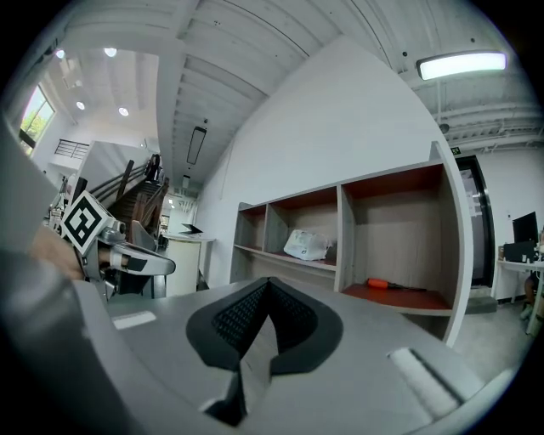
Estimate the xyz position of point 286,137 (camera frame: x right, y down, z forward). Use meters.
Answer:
(0.091, -0.516, 0.758)

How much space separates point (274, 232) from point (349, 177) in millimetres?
364

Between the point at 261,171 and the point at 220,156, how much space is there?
2.172 meters

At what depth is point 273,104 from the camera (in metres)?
1.054

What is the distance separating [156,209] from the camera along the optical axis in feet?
10.486

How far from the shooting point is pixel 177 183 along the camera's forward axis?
4.261 meters

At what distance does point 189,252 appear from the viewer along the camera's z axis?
1018 mm

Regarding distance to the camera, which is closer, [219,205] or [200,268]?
[219,205]

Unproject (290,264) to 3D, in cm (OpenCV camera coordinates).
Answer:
(8.0, 21.3, 54.3)

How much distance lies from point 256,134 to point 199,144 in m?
1.292

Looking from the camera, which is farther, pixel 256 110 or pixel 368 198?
pixel 256 110

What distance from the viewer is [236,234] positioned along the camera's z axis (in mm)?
757

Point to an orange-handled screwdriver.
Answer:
(394,285)

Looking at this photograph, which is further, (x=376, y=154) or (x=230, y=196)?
(x=230, y=196)

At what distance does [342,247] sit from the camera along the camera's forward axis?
27.8 centimetres

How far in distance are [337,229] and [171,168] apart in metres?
4.492

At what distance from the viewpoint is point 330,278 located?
1.286 ft

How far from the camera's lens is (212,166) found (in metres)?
3.115
